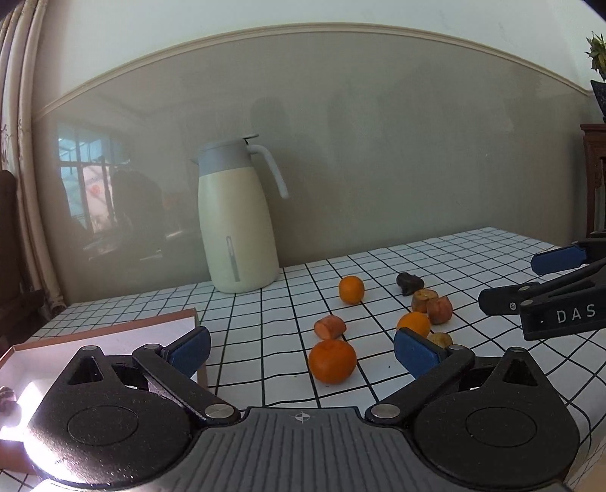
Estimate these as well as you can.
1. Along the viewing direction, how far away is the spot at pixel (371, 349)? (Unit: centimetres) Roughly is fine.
Somewhere near 28 cm.
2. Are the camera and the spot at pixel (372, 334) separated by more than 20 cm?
yes
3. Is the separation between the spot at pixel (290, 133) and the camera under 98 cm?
yes
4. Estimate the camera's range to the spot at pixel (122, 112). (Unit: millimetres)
502 mm or so.
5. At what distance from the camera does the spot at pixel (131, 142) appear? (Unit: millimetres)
Approximately 526 mm.
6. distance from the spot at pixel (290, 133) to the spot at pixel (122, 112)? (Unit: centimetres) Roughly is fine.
About 42 cm, straight-line.
